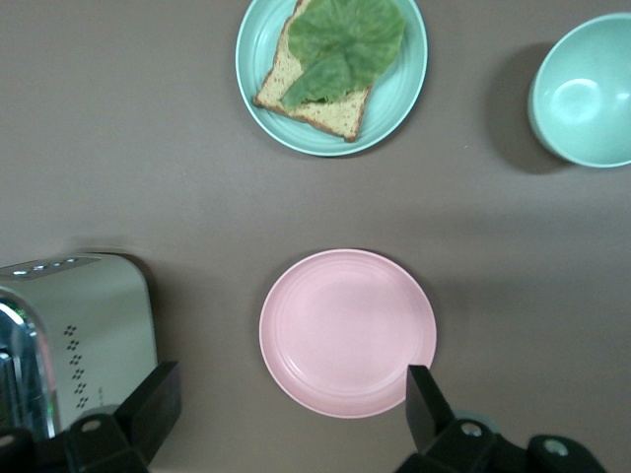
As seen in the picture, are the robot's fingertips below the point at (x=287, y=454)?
no
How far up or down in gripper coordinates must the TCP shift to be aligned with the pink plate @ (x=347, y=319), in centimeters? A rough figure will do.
down: 6 centimeters
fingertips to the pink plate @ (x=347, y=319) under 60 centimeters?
yes
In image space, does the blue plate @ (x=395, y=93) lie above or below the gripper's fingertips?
above
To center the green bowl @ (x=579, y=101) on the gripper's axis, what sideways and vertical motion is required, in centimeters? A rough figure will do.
right: 28 centimeters, up: 19 centimeters
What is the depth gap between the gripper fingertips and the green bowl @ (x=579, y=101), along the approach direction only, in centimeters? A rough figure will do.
24 centimeters
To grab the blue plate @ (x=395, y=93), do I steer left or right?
right
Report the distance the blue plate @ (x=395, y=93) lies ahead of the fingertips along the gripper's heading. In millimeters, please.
262 millimeters
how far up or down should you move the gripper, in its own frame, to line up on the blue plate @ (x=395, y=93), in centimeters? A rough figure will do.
up: 20 centimeters
